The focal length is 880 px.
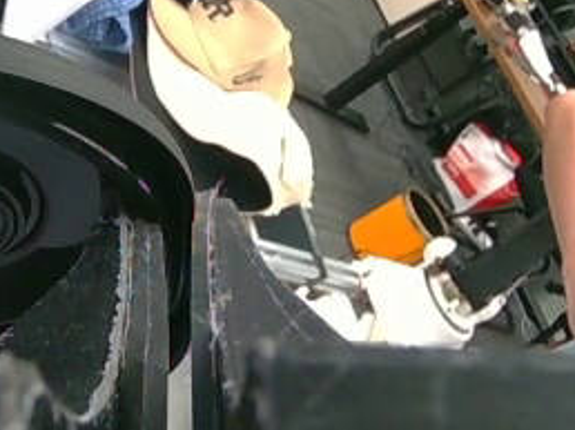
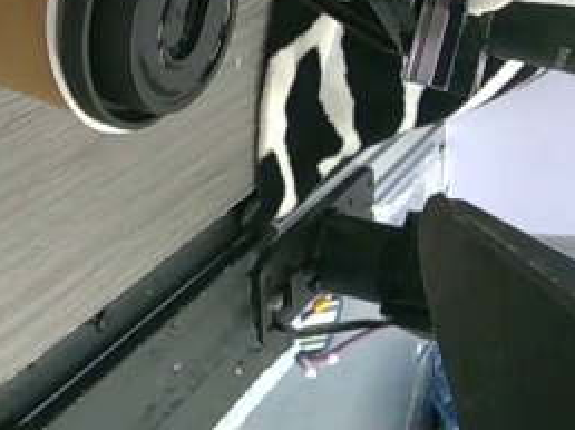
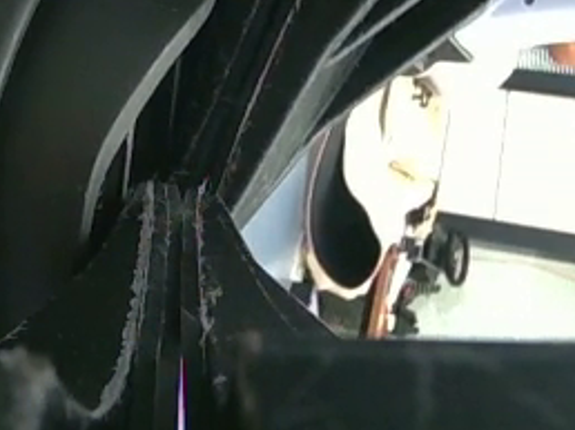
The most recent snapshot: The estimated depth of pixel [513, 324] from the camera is 450.2 cm.
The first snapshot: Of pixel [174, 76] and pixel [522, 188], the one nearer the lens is pixel [174, 76].
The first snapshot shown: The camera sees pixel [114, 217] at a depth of 12.3 cm.
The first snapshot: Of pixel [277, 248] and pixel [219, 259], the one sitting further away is pixel [277, 248].
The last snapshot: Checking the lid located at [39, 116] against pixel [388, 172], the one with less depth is the lid located at [39, 116].
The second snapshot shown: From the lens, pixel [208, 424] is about 62.0 cm away.
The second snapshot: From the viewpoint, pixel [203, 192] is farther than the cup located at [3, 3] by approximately 27.1 cm.
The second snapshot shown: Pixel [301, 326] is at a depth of 72.3 cm.
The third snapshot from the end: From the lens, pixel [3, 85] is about 12.0 cm away.
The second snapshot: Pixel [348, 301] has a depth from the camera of 78.3 cm.
